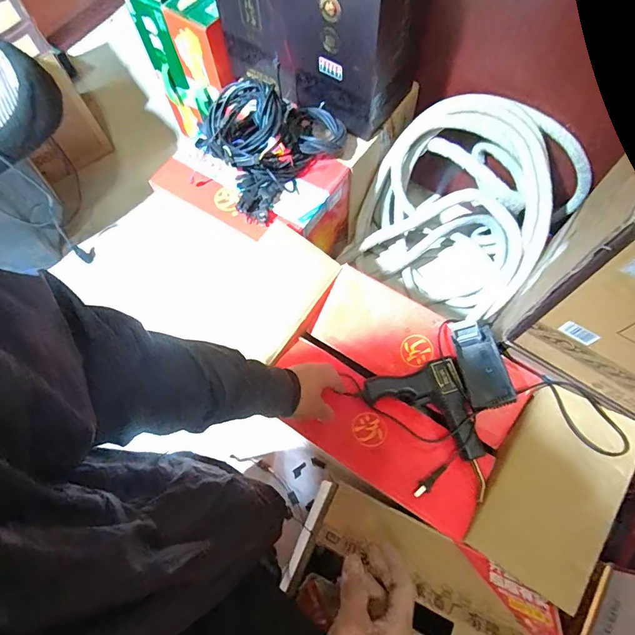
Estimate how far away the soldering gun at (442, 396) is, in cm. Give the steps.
Endpoints: (442, 357), (472, 461)
True span ≈ 16.7 cm
Span in pixels = √((472 - 442)² + (461 - 357)²) = 108 px
Focal length ≈ 420 px
Distance from the camera = focal length × true span / span in pixels = 420 × 16.7 / 108 = 64.9 cm
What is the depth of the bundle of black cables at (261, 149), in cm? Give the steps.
Endpoints: (239, 211), (336, 118)
True span ≈ 25.7 cm
Span in pixels = √((336 - 239)² + (211 - 118)²) = 134 px
Distance from the camera = focal length × true span / span in pixels = 420 × 25.7 / 134 = 80.6 cm
